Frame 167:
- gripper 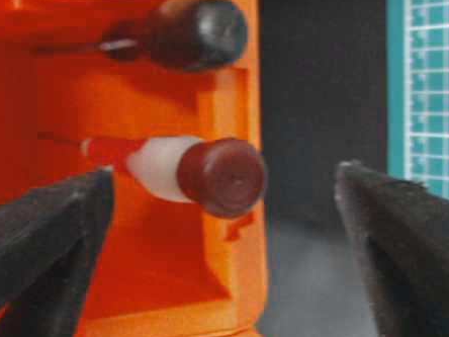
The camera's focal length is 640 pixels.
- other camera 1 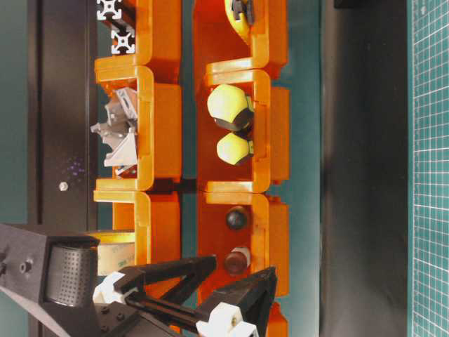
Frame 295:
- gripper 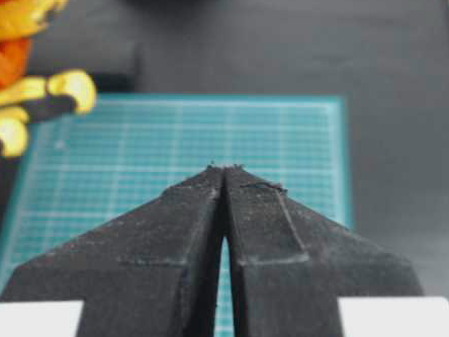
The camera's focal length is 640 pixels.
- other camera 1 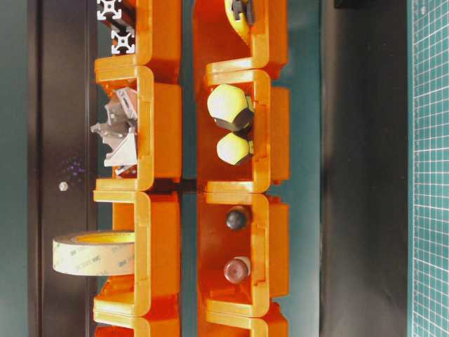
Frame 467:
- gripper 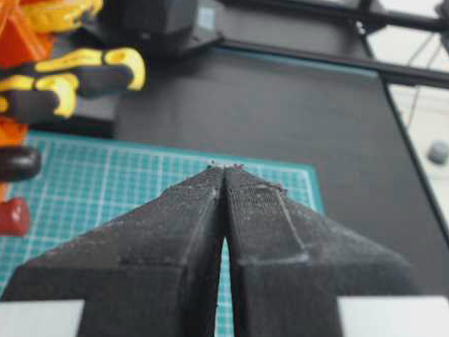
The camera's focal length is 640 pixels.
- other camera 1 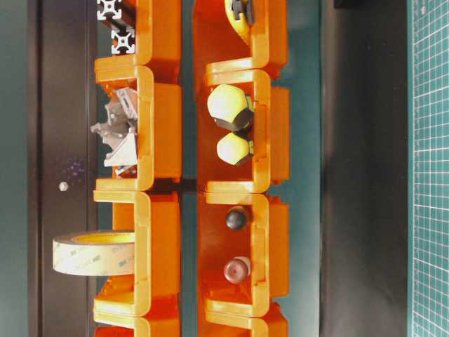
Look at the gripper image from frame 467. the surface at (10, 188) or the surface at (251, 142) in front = the surface at (10, 188)
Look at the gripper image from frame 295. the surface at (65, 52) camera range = 65 centimetres
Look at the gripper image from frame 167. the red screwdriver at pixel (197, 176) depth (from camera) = 15 centimetres
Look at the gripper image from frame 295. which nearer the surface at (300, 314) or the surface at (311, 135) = the surface at (300, 314)
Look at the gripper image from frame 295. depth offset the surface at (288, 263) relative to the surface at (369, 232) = -45 centimetres
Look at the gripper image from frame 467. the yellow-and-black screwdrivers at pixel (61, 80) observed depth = 37 centimetres
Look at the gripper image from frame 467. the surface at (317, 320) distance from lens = 7 centimetres
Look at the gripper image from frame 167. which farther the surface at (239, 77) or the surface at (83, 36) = the surface at (83, 36)
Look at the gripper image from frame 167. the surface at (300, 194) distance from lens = 37 centimetres
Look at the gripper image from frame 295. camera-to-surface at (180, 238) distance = 9 centimetres
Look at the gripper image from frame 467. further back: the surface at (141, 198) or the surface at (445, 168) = the surface at (445, 168)
